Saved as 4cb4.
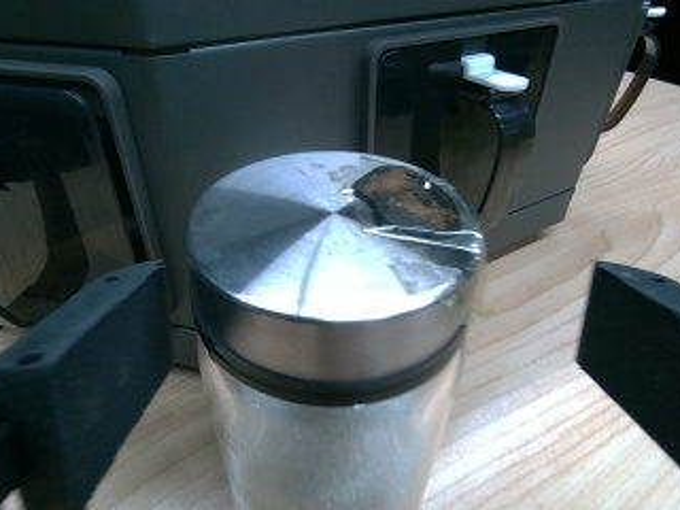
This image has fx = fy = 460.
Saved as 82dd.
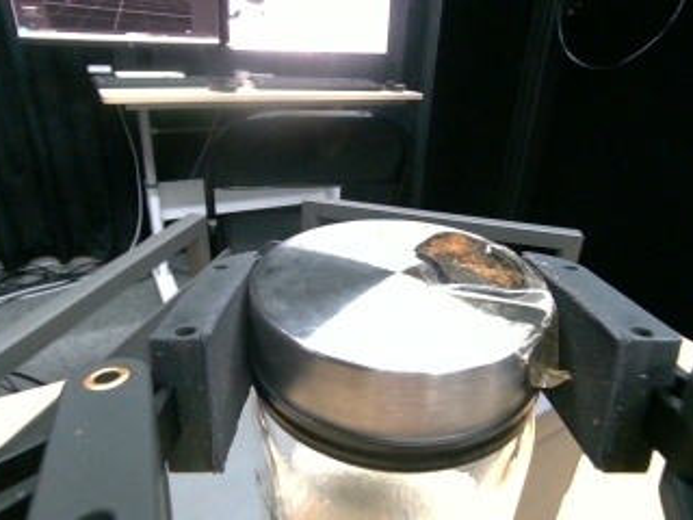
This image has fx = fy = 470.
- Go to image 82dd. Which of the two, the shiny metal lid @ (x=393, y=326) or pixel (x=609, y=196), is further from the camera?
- Pixel (x=609, y=196).
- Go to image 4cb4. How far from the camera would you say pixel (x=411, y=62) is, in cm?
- 10.7 centimeters.
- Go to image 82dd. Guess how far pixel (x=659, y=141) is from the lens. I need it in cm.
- 113.2 centimeters.
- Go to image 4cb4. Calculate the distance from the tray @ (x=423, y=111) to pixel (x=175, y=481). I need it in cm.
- 10.6 centimeters.
